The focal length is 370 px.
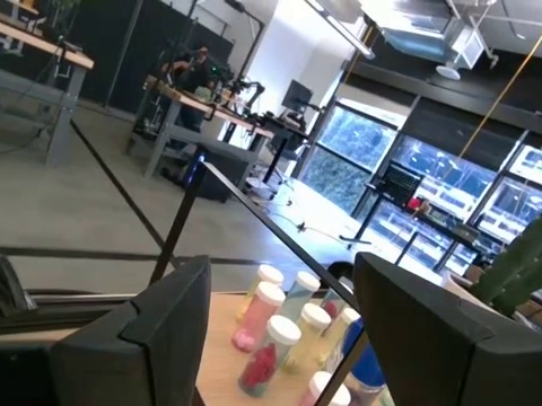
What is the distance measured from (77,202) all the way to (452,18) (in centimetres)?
402.6

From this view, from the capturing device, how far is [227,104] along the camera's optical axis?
359.5 centimetres

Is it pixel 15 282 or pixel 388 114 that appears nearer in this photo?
pixel 15 282

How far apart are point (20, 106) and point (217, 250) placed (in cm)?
224.7

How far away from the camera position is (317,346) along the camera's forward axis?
1.286 feet

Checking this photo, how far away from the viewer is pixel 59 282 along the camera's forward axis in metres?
1.584

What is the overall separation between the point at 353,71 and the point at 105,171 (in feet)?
12.487

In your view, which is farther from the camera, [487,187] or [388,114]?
[388,114]

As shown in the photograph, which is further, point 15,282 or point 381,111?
point 381,111

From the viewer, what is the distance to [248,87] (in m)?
3.795

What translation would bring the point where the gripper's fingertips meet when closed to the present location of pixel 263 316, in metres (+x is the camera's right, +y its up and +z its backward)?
(-0.010, -0.079, -0.208)

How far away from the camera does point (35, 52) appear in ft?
7.997

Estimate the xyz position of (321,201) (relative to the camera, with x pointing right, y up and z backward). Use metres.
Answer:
(0.683, 0.023, -5.106)

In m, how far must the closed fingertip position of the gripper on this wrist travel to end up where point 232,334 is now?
0.258

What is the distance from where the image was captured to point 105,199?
101.76 inches

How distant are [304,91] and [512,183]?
8.422 feet

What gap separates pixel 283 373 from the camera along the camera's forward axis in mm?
328

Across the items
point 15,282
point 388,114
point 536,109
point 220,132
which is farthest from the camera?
point 388,114

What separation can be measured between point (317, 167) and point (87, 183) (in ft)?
10.995

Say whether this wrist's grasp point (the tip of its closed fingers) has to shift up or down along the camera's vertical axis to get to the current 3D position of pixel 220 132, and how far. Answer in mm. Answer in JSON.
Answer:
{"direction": "up", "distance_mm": 754}

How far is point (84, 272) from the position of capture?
173.5 centimetres

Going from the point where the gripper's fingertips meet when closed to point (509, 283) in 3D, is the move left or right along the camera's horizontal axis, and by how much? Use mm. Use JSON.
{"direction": "right", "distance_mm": 337}

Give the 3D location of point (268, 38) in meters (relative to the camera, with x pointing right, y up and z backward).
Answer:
(-0.041, 2.017, -4.503)

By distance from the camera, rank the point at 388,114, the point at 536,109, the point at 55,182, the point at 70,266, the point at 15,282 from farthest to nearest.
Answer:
the point at 388,114 → the point at 536,109 → the point at 55,182 → the point at 70,266 → the point at 15,282

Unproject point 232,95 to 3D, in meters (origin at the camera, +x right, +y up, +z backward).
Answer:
(-0.385, 1.052, -3.562)

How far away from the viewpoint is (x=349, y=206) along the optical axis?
197.05 inches

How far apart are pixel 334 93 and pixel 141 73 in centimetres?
268.0
